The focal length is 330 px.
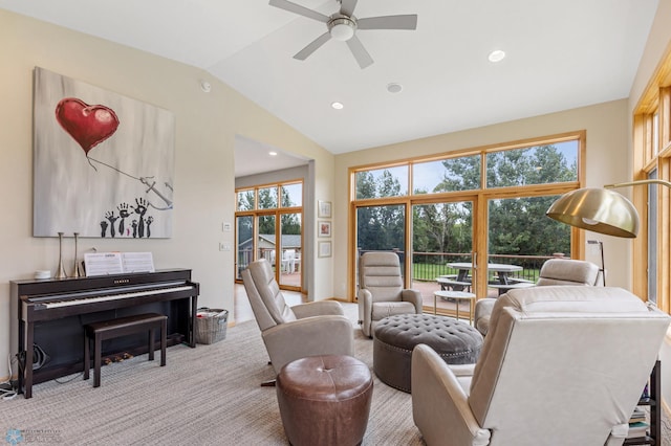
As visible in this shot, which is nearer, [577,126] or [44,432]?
[44,432]

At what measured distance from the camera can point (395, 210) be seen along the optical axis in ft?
19.3

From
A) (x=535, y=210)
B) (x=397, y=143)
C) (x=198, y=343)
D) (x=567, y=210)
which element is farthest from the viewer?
(x=397, y=143)

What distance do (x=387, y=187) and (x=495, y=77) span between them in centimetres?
260

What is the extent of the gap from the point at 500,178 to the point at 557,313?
406 centimetres

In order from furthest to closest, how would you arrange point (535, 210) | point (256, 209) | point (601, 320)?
1. point (256, 209)
2. point (535, 210)
3. point (601, 320)

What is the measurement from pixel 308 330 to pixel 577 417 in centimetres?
179

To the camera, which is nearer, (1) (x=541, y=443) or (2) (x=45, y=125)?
(1) (x=541, y=443)

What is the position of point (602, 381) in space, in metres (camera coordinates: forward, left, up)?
(1.30, -1.07, -0.63)

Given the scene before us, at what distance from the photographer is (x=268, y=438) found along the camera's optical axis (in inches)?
82.5

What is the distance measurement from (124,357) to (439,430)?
3.10 m

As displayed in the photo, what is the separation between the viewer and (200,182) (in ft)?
14.0

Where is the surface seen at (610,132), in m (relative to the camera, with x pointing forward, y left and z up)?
(3.97, -3.35, 1.10)

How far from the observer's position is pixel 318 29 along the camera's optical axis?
3377 millimetres

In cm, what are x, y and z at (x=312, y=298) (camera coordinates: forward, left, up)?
(597, 41, -139)

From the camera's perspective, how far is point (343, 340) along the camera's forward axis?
272cm

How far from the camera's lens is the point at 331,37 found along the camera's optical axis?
114 inches

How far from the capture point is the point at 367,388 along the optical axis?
1.93m

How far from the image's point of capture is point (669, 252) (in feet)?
9.34

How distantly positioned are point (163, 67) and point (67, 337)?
120 inches

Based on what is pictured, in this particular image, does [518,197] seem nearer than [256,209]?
Yes

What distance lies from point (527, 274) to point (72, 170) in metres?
5.61

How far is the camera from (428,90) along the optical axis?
13.7 feet
